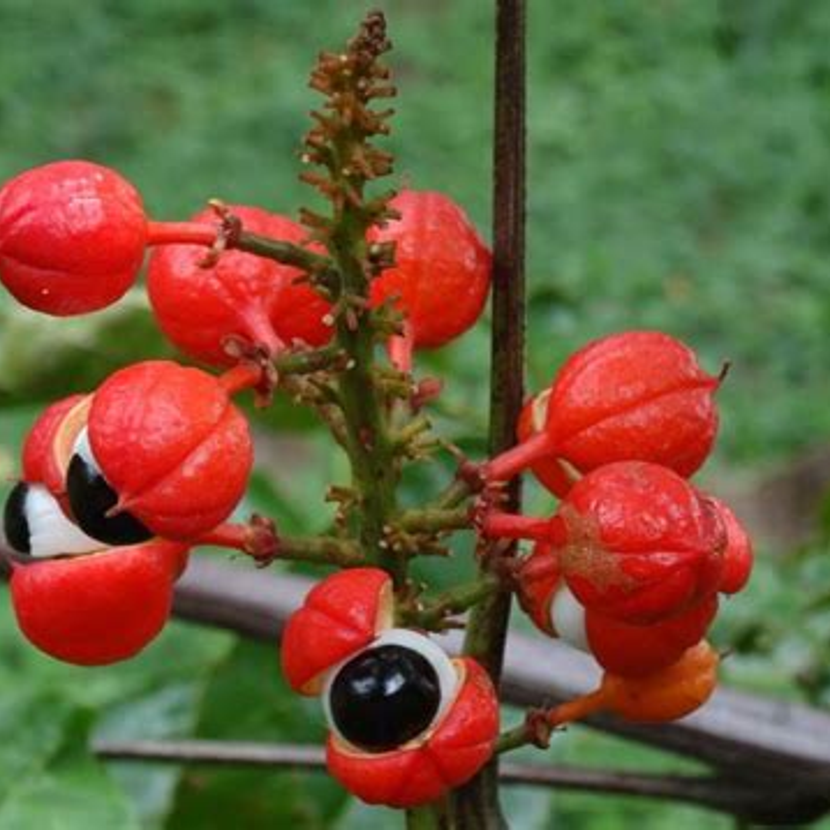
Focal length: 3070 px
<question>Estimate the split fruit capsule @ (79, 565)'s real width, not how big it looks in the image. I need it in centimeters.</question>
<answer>1.8cm</answer>
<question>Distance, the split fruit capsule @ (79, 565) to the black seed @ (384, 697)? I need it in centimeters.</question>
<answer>3.4cm</answer>
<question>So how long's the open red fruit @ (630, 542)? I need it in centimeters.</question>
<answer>2.3cm</answer>
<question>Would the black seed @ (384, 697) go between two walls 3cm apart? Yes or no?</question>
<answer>yes</answer>
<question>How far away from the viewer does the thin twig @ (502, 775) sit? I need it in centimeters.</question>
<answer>39.6cm</answer>
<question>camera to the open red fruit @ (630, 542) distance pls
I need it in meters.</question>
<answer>0.301m</answer>
